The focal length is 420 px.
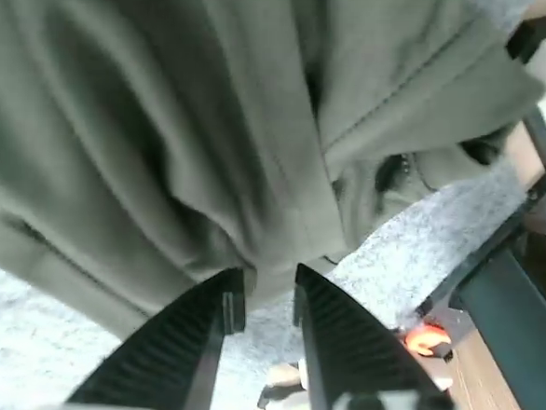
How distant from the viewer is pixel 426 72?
0.114m

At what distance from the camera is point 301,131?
0.422 feet

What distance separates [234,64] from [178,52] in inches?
0.57

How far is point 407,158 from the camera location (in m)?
0.142

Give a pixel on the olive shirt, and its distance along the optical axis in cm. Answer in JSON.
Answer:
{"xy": [204, 126], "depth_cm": 12.7}

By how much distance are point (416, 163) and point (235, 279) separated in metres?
0.071

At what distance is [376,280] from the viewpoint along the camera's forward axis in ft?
0.652

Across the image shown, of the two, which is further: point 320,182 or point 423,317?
point 423,317

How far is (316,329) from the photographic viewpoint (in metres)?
0.102

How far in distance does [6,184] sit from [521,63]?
0.496 ft

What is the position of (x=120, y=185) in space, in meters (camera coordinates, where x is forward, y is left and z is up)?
(0.137, 0.050, 0.006)

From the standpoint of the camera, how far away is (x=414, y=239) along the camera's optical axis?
0.177m

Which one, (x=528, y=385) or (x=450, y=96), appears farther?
(x=528, y=385)

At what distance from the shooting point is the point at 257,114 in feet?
0.408

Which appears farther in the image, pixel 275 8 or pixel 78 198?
pixel 78 198

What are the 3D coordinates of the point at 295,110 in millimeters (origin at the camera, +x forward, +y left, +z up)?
(123, -7, 27)

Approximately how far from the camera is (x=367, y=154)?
13.5 cm

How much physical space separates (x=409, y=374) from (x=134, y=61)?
0.098 m
